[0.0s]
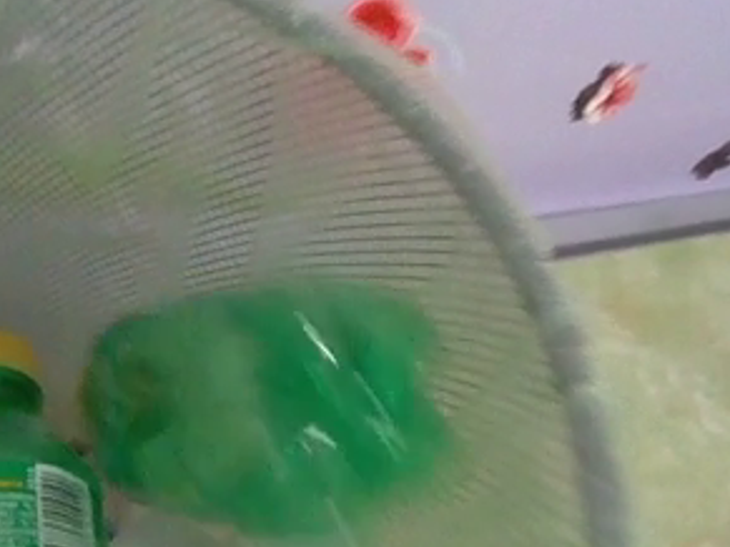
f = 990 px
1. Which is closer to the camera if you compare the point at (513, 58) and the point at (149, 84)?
the point at (149, 84)
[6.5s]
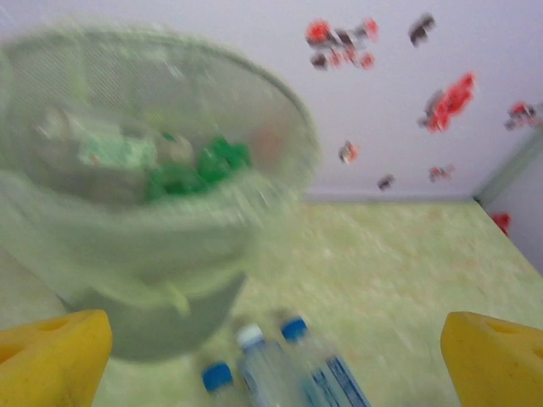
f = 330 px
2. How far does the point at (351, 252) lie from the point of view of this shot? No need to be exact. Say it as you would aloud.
twenty-three inches
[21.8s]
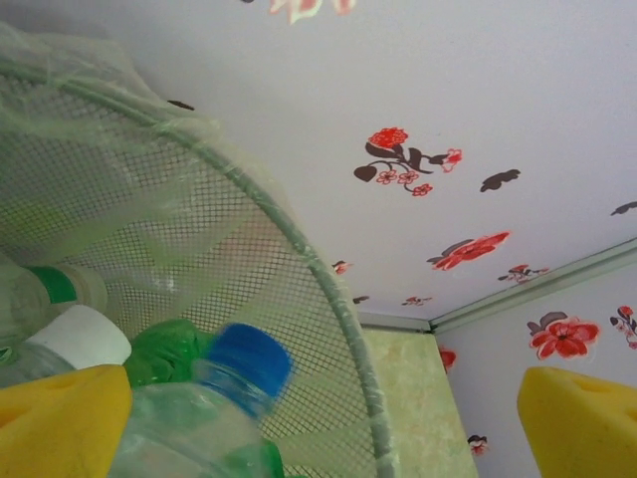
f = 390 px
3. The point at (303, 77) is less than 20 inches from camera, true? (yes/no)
yes
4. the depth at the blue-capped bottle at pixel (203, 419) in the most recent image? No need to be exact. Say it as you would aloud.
five inches
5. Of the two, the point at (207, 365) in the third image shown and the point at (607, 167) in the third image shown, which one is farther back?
the point at (607, 167) in the third image shown
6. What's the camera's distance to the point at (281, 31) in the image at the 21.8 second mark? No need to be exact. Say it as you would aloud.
nine inches
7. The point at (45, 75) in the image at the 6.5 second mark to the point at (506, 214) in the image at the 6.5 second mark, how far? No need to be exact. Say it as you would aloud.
thirty-seven inches
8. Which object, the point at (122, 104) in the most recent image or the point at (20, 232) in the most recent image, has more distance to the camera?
the point at (20, 232) in the most recent image
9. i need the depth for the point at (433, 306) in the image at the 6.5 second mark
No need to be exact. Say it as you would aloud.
twenty-two inches
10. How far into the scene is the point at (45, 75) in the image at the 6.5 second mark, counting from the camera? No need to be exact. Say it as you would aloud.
twelve inches
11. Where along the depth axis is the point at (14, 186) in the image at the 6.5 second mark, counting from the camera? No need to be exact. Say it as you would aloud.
seven inches
